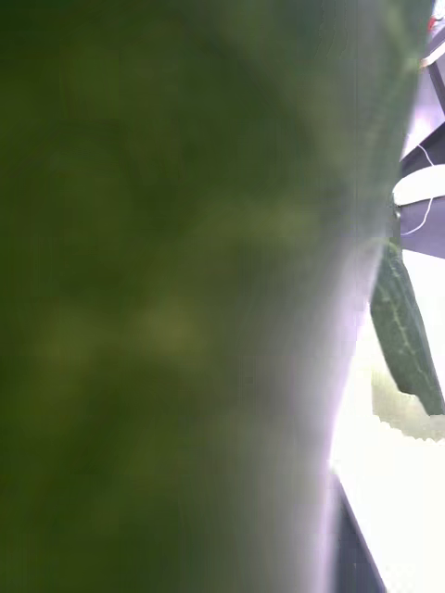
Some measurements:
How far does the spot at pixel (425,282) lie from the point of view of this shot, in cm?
56.6 cm

